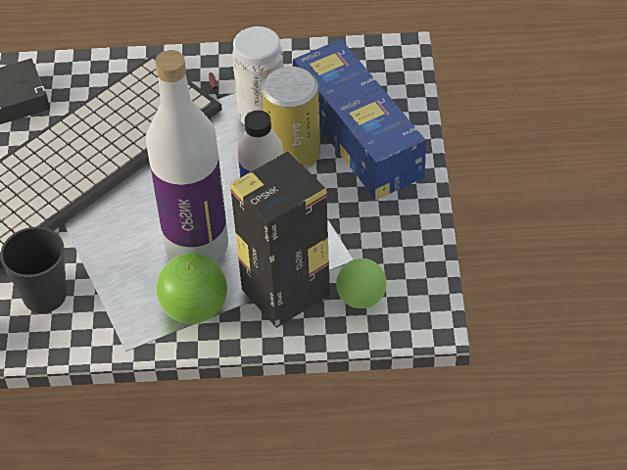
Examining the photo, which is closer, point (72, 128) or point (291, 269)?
point (291, 269)

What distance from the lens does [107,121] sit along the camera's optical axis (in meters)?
1.899

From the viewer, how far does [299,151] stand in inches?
71.83

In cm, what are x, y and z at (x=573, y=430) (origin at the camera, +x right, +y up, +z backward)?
(44.3, -33.3, -259.4)

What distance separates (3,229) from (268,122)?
1.143 ft

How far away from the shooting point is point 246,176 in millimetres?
1605

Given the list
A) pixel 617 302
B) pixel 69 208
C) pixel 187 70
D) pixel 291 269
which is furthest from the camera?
pixel 617 302

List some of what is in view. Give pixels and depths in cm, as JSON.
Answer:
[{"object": "box", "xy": [281, 238], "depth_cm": 160.0}, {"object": "can", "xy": [294, 112], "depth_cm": 177.0}]

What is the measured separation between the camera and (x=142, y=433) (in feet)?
8.583

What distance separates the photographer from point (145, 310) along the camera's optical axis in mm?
1733

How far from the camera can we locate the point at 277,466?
8.423 ft

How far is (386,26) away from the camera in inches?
126.96

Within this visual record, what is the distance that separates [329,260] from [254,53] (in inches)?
10.38

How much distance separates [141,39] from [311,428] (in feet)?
3.375

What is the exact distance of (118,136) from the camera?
73.98 inches

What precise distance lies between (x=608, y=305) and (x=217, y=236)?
1.204 meters

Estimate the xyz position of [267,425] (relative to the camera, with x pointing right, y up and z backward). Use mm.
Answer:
(-78, -328, -2618)

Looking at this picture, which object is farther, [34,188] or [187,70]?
[187,70]
